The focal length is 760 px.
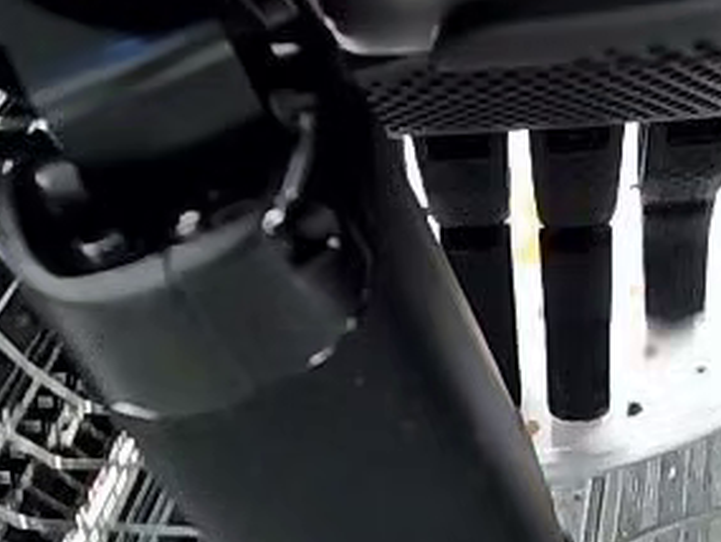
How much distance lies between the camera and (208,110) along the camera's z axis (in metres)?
0.056

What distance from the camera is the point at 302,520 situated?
6.4 cm

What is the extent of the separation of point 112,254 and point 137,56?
1.3 centimetres

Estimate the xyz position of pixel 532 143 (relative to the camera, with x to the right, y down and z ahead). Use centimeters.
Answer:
(2.6, -1.9, 11.7)

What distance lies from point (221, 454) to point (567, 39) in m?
0.041

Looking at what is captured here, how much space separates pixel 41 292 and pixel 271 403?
0.017m

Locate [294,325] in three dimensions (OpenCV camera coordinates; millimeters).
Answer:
(-4, 4, 56)

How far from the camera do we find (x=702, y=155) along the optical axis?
0.113m

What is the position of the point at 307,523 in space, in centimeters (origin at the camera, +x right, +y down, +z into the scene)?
(-0.5, 2.1, 6.4)

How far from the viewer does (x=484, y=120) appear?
0.079 m

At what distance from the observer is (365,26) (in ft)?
0.196

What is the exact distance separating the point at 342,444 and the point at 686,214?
0.286 ft

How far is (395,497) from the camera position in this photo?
0.065 m

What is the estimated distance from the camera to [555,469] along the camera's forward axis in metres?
0.133

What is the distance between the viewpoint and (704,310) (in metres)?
0.132

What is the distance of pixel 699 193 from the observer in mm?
121

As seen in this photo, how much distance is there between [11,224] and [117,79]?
12 mm
